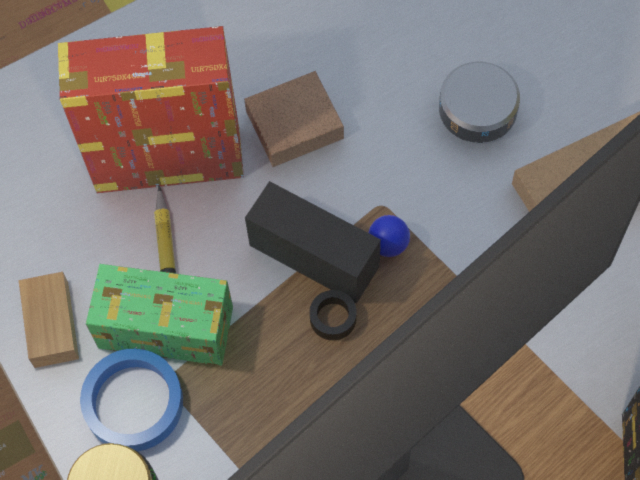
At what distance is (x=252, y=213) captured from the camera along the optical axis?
4.495ft

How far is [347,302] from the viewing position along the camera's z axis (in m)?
1.385

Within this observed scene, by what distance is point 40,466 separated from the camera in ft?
7.240

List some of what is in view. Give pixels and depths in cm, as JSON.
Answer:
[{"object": "box", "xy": [294, 118], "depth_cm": 145.9}]

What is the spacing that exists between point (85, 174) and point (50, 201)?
4.7cm

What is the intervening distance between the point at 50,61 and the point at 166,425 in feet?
1.483

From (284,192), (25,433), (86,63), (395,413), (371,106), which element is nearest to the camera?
(395,413)

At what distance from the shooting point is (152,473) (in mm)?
1224

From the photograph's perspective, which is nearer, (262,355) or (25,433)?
(262,355)

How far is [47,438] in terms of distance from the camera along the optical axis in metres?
1.355

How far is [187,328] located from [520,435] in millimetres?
341

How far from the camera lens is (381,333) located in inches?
54.76

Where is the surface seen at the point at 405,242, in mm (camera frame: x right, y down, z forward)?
(87, 3, 1398)

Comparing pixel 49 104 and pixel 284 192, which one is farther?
pixel 49 104

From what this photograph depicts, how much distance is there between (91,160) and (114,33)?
8.36 inches

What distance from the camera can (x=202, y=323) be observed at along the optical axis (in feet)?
4.333

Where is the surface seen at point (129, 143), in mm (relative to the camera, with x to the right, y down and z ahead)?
(-189, -96, 1369)

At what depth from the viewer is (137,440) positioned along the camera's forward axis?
1.327 metres
